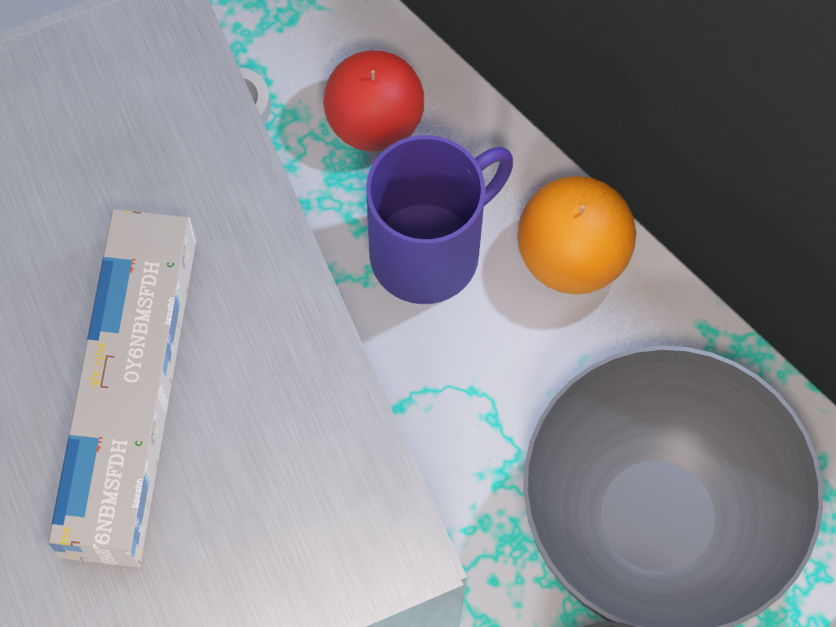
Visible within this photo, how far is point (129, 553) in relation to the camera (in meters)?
0.951

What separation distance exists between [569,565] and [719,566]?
0.106 m

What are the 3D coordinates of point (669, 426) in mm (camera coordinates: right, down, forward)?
(175, 79, 1245)

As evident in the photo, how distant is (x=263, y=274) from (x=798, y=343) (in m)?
0.663

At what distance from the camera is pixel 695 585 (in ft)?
3.972

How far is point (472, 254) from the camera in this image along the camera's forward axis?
49.23 inches

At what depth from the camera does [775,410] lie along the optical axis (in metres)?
1.196

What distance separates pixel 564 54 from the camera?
152.4cm

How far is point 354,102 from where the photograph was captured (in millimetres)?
1279

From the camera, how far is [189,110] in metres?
1.084

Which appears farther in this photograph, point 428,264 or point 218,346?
point 428,264

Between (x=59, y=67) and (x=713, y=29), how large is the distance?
19.04 inches

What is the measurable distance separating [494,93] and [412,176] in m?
0.126

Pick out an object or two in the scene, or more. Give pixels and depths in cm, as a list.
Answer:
- mug (429, 207): 131.5 cm

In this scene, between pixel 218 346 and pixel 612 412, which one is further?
pixel 612 412

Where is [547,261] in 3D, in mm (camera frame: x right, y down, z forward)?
(90, -36, 1241)

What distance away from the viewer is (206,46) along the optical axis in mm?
1100

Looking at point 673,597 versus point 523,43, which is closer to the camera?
point 673,597
